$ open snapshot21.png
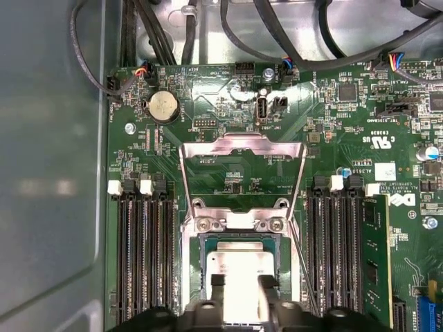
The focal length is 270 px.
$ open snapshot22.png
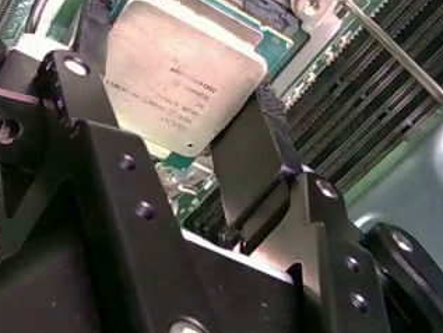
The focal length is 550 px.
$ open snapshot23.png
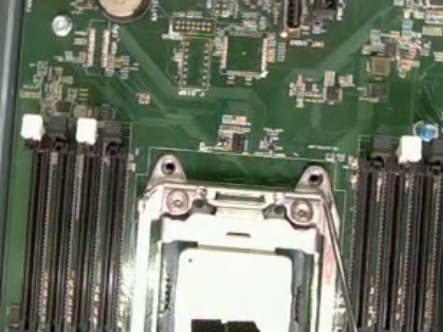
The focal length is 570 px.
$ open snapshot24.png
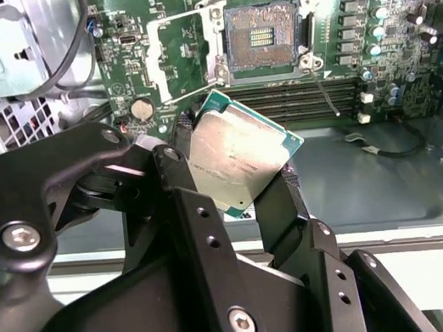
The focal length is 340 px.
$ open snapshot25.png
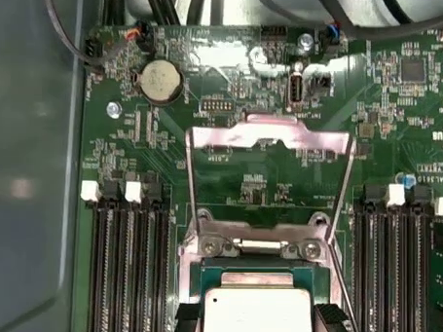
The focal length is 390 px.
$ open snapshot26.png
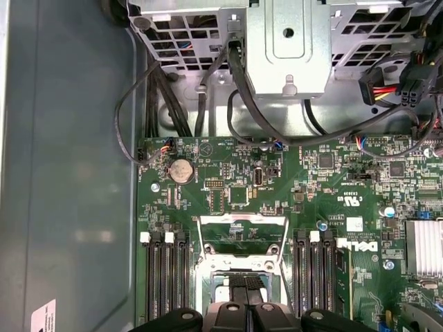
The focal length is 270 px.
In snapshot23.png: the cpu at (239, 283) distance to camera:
0.22 m.
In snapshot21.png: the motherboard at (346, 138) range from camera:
0.18 m.
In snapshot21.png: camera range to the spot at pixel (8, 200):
0.11 m.
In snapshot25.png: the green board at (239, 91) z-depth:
0.19 m.
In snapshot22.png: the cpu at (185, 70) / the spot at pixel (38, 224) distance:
0.06 m.
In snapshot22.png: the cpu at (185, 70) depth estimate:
0.14 m.
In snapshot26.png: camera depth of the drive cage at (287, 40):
0.16 m.
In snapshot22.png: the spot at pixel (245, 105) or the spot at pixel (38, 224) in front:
The spot at pixel (38, 224).
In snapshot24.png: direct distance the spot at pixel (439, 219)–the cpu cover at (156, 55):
0.22 m.
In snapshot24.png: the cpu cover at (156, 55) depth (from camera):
0.24 m.
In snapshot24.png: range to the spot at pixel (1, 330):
0.05 m.
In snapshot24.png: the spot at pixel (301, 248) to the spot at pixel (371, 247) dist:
0.11 m.
